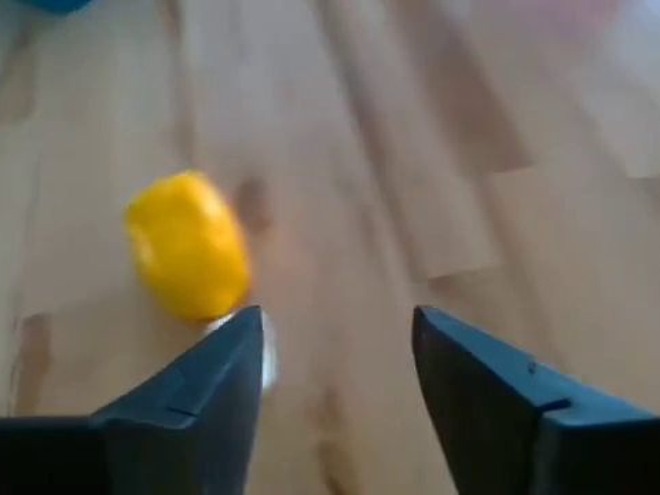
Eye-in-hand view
| gripper-frame in-plane end effector move to the yellow lemon | left by 5.8 cm, up by 0.5 cm |
| remaining stroke from the fingertips to the yellow lemon | 6.8 cm |
